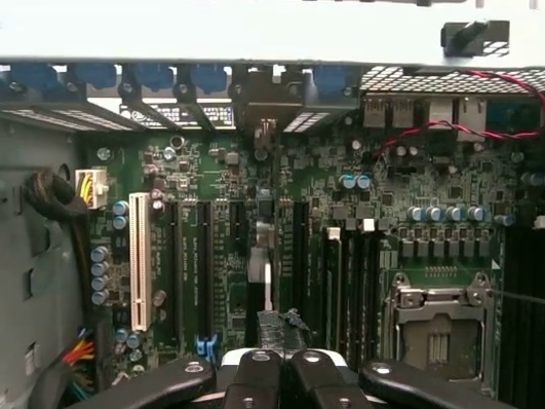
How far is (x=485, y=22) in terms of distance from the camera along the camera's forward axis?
10.4cm

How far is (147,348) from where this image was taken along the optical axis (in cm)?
26.4

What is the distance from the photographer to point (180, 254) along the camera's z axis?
25.6 cm

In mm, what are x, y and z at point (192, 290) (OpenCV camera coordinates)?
(-52, 56, 263)

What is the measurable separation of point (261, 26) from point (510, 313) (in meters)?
0.267

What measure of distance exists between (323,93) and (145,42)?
0.224ft

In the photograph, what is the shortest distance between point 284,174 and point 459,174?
0.115 metres

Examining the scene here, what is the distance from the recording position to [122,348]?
254mm

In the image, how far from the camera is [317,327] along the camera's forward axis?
26.7 centimetres

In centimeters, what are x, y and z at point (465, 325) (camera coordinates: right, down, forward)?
(13.0, 8.1, 27.5)

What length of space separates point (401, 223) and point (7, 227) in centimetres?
22.5

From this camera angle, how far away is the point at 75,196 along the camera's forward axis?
21.7 cm

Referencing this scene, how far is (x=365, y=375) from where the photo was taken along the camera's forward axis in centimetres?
10.1

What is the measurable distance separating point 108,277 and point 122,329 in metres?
0.034

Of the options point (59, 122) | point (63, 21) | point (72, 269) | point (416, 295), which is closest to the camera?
point (63, 21)

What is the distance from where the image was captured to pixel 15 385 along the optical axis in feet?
0.615

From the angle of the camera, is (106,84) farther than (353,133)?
No

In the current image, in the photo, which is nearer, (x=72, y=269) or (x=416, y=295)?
(x=72, y=269)

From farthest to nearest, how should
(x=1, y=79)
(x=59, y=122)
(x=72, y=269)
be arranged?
(x=72, y=269) > (x=59, y=122) > (x=1, y=79)

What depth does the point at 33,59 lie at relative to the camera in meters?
0.106

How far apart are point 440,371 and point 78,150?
280 millimetres

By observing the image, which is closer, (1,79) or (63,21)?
(63,21)

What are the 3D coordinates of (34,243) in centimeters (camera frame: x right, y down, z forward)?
(-12.3, 2.0, 20.3)
